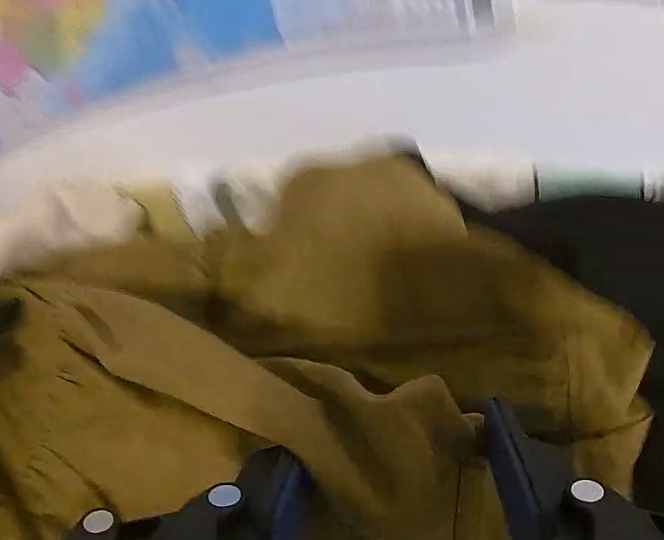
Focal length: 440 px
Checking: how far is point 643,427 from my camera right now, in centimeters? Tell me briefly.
Point 643,427 sits about 14.0 cm away.
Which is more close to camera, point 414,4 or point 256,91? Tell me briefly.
The nearer one is point 414,4.
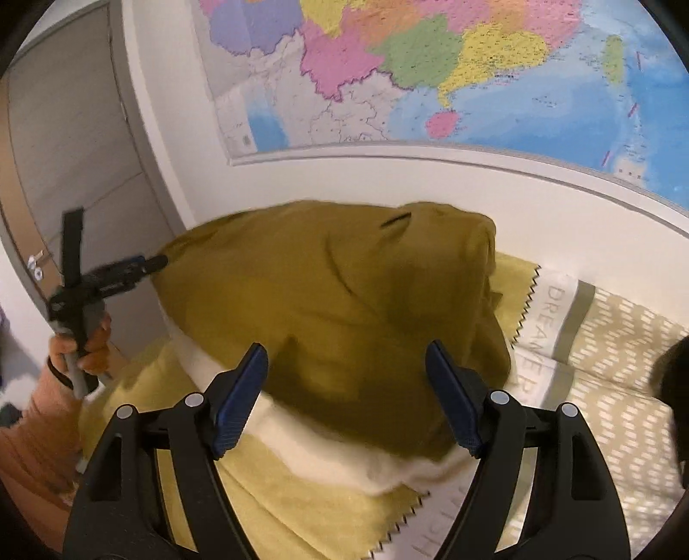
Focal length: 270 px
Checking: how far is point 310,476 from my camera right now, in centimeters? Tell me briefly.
Point 310,476 sits about 12.0 cm away.
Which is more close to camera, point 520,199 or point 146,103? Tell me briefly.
The nearer one is point 520,199.
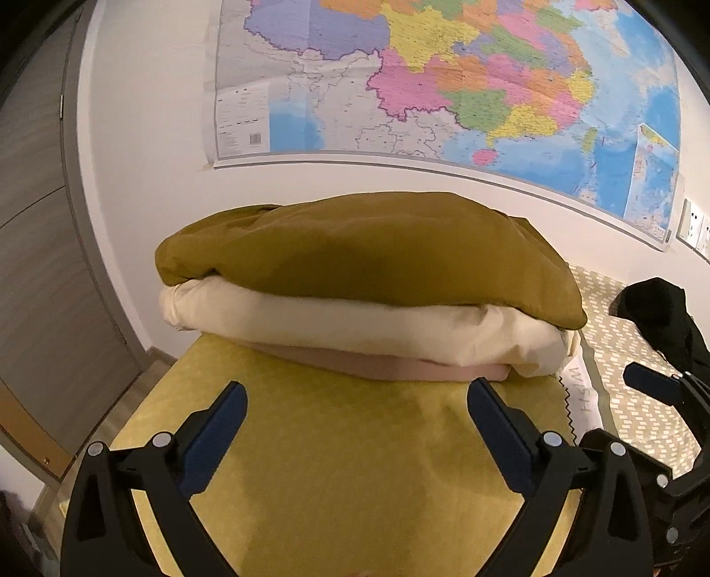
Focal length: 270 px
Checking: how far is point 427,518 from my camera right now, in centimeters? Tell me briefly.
Point 427,518 sits about 13.1 cm away.
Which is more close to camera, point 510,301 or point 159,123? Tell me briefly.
The nearer one is point 510,301.
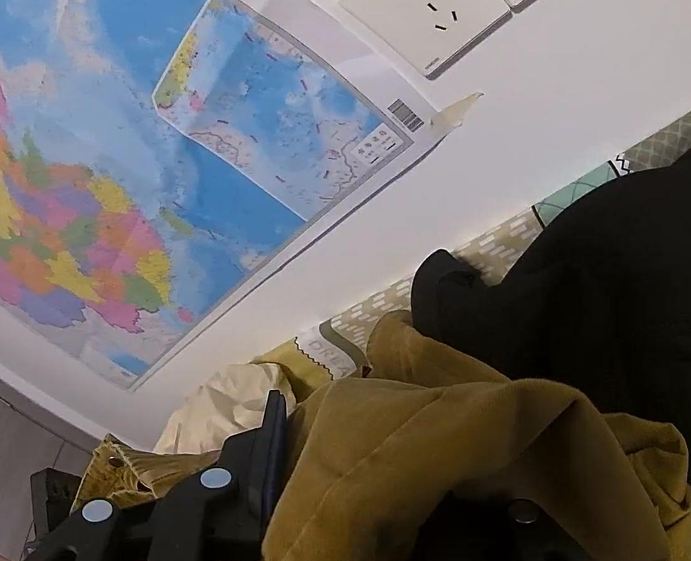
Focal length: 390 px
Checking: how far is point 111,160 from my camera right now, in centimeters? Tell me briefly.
Point 111,160 sits about 34.3 cm away.
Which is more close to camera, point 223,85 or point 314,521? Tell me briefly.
The nearer one is point 314,521.
